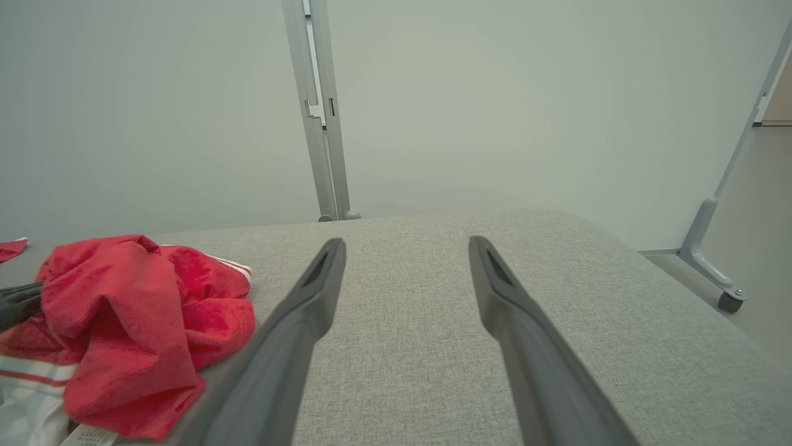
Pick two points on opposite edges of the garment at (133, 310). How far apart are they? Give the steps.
Physical size: about 10.7 cm
Endpoints: (96, 425), (156, 244)
Apparent size = sqrt((156 - 96)^2 + (425 - 244)^2) = 191 px
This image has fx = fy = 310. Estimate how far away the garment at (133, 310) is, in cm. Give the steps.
Depth = focal length * physical size / apparent size = 310 * 10.7 / 191 = 17.4 cm
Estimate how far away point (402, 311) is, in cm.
27.0
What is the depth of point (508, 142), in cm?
68.8
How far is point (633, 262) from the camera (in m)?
0.34
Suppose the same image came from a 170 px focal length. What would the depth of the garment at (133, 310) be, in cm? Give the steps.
Depth = focal length * physical size / apparent size = 170 * 10.7 / 191 = 9.5 cm
